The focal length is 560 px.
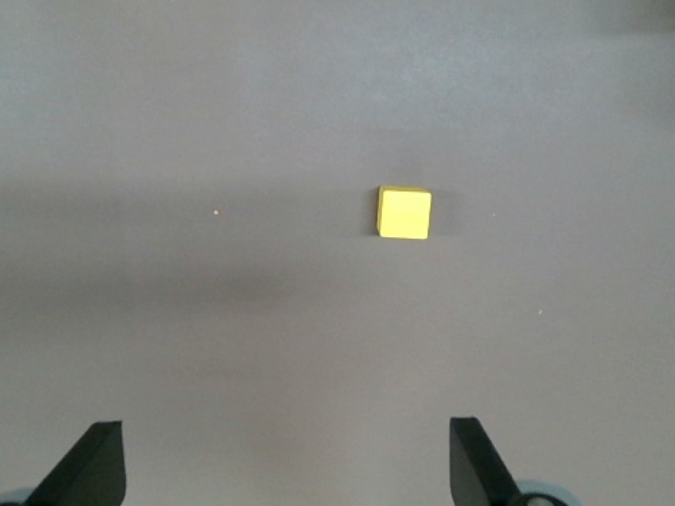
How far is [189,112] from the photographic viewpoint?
594 mm

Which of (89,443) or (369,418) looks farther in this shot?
(369,418)

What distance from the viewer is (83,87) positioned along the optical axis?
58.8 cm

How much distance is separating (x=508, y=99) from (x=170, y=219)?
1.295ft

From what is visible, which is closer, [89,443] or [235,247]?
[89,443]

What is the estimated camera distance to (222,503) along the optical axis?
711 mm

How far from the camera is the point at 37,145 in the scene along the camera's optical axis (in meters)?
0.603

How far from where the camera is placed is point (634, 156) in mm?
603

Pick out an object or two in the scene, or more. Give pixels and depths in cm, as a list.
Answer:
- block (405,212): 57.4 cm

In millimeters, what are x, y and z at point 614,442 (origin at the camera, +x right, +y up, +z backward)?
(335, -229, -686)

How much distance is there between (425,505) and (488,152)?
1.452 feet

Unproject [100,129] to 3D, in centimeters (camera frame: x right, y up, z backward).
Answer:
(-26.2, 13.7, -59.9)

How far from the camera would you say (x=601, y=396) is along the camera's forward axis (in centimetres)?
67.1

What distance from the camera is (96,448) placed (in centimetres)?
13.9

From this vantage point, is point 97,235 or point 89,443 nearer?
point 89,443

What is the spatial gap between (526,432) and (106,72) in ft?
2.103

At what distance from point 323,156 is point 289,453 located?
36.7cm

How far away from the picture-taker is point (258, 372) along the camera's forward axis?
2.187 ft
